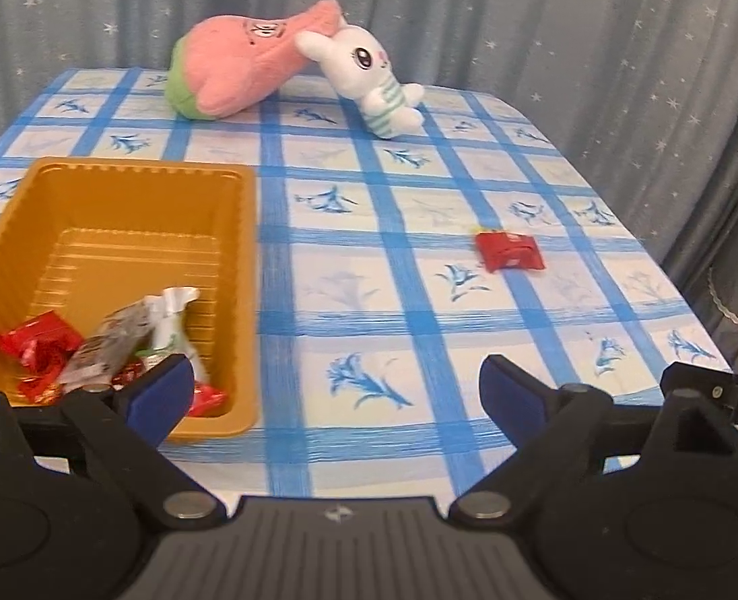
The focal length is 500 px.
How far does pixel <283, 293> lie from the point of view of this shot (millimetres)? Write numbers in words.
Four hundred seventeen millimetres.
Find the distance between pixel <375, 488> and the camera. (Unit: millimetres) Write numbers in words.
Three hundred nine millimetres.
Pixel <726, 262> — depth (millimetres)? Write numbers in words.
One thousand two hundred nineteen millimetres.
